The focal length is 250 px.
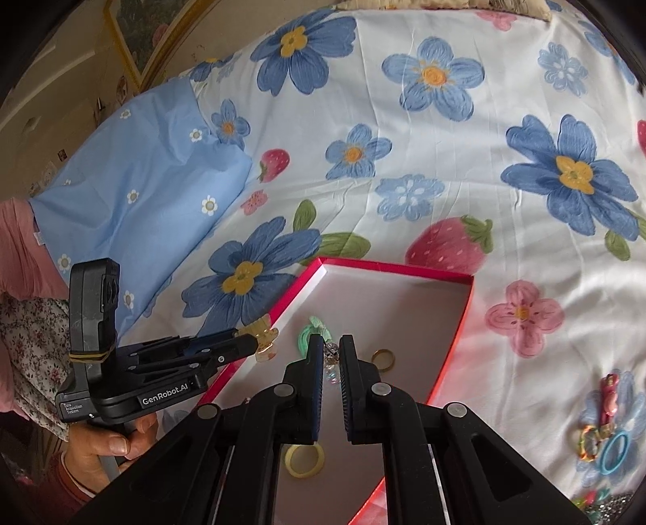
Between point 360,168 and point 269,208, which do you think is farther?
point 269,208

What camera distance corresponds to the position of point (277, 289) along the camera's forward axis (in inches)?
13.72

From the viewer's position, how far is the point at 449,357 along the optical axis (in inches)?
6.70

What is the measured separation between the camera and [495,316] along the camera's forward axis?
0.199m

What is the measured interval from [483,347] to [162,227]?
66.8cm

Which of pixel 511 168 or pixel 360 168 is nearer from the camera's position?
pixel 511 168

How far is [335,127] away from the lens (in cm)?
45.7

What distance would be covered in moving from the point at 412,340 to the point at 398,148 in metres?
0.357

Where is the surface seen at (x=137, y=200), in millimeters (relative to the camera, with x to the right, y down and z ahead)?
(-576, -234, 566)

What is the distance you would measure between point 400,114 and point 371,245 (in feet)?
0.862

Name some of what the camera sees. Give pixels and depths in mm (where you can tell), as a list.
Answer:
- blue pillow [137,189]: 567 mm
- yellow ring [303,460]

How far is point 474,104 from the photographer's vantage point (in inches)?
11.48

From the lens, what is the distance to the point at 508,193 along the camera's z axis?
10.90 inches

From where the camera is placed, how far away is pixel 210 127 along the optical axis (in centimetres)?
63.0

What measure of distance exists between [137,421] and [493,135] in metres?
0.592

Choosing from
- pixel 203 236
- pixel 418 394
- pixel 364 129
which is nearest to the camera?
pixel 418 394

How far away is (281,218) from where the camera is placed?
1.586 feet

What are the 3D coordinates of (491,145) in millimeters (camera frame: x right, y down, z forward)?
(287, -229, 319)
